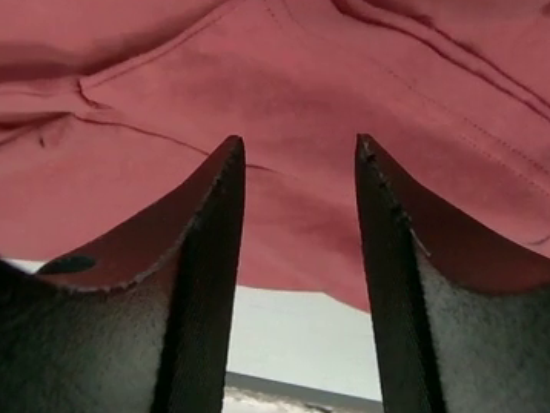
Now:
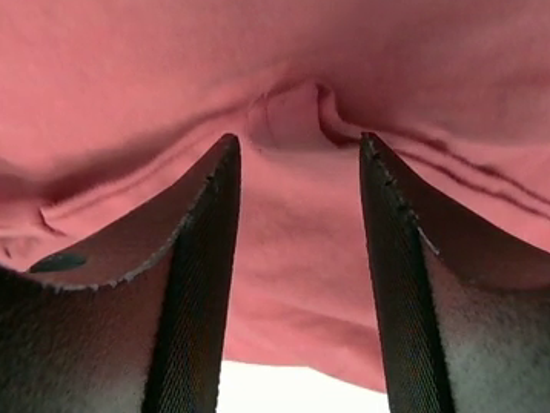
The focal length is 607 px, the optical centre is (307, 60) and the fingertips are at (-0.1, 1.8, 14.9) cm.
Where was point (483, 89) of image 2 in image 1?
out of view
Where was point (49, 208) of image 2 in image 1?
[87, 77]
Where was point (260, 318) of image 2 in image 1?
[261, 222]
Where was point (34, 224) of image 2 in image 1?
[72, 92]
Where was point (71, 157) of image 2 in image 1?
[108, 41]
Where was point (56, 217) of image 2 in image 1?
[91, 85]
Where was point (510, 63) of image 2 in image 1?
out of view
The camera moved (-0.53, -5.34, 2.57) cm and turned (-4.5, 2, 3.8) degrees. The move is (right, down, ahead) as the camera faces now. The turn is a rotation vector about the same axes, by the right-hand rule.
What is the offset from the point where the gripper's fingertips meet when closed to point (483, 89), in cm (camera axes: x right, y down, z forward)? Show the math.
In image 1: out of view, so can't triangulate
Depth: about 14.5 cm
Right of the camera = (x - centre x) * depth / focal length = (483 - 307) * 14.5 / 607 = 4.2 cm
Down from the camera = (y - centre y) * depth / focal length = (89 - 60) * 14.5 / 607 = 0.7 cm
From the fingertips = (right, down, depth) - fingertips = (4.2, 0.7, 14.5) - (-0.1, 1.8, 14.9) = (4.3, -1.1, -0.4) cm
Between the fingers? maybe
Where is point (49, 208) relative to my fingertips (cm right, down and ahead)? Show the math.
In image 1: (87, 77)
Lens distortion: small
With the camera's turn undone = (87, 77) rotated by (4.5, -2, -3.8) degrees = (63, 45)
Disparity in y = 45 - 208 = -163 px
Pixels from centre = 45 - 60 = -15 px
Depth = (focal length * move down - pixels from centre * move ahead) / disparity = (607 * (-5.34) - (-15) * 2.57) / (-163) = (-3241.38 - (-38.55)) / (-163) = -3202.83 / (-163) = 19.6 cm
Right of the camera = (x - centre x) * depth / focal length = (49 - 307) * 19.6 / 607 = -8.3 cm
Down from the camera = (y - centre y) * depth / focal length = (208 - 60) * 19.6 / 607 = 4.8 cm
From the fingertips = (right, down, depth) - fingertips = (-8.3, 4.8, 19.6) - (-0.1, 1.8, 14.9) = (-8.2, 3.0, 4.7) cm
Between the fingers? no
